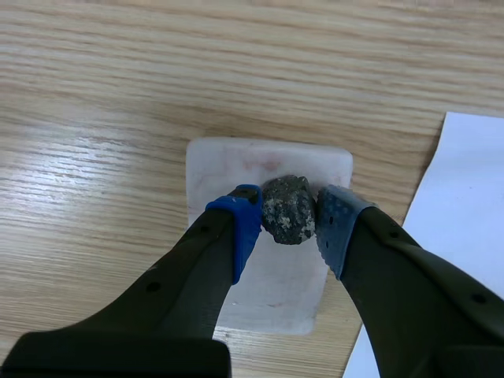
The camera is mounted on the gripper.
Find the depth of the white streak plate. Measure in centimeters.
approx. 12.1 cm
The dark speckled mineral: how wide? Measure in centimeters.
approx. 2.2 cm
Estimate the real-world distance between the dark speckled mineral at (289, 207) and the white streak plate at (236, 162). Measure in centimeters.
approx. 2.8 cm
